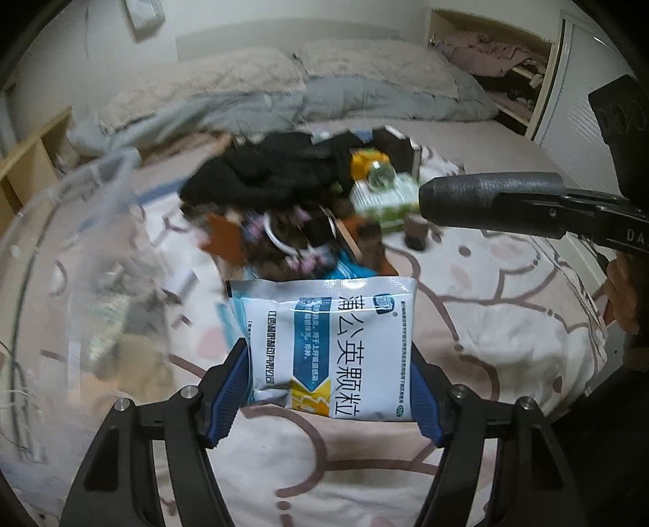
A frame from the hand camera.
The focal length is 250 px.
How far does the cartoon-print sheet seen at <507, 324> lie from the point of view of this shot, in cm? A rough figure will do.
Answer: Around 29 centimetres
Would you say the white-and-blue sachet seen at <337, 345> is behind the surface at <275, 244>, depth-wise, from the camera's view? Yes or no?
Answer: No
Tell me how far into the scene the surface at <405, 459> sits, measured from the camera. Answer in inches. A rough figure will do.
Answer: Around 8 inches
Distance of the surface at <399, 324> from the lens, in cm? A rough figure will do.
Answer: Around 10 centimetres
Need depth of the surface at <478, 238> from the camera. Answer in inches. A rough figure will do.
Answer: Around 15 inches
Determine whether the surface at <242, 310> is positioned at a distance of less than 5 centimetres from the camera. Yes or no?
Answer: No
